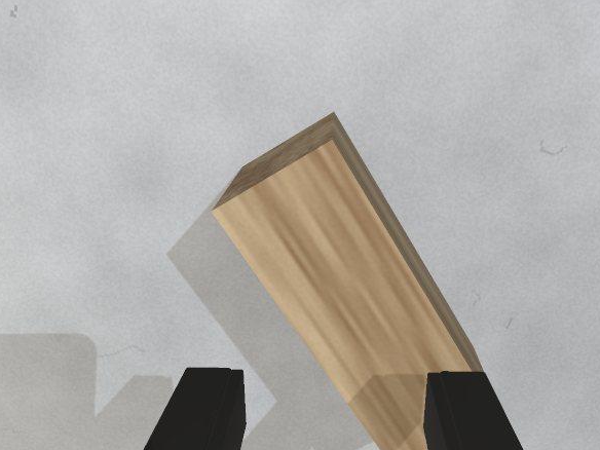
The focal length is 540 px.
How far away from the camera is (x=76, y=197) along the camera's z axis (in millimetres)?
134

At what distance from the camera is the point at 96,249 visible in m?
0.139

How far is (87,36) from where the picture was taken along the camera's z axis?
0.121m

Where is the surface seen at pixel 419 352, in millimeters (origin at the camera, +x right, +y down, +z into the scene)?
(24, 25, 105)

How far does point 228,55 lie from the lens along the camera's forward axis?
0.120 metres

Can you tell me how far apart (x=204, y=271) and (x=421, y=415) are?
0.207ft

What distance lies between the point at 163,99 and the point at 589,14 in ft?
0.311

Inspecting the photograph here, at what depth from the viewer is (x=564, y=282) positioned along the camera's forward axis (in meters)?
0.133

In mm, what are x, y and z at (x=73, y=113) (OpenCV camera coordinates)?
(-52, -26, 127)

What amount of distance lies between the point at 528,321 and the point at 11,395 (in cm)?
14.2

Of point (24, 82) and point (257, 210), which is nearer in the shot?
point (257, 210)

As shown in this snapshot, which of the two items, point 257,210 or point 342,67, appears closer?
point 257,210

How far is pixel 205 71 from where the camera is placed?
0.122 meters

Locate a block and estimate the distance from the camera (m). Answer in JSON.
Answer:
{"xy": [347, 280], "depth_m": 0.101}

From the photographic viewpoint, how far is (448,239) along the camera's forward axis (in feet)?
0.431

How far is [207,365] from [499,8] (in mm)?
114

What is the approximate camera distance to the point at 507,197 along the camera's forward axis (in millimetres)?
127
